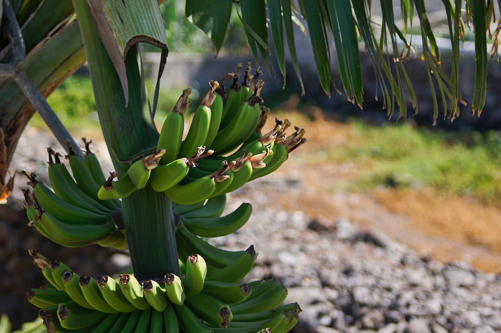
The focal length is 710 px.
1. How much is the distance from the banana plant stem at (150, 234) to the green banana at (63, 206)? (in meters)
Close to 0.146 metres.
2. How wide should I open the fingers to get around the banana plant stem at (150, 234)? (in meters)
0.075 metres
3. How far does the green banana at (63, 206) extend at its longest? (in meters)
Maybe 0.150 metres.
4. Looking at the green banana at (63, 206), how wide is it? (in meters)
0.030 metres
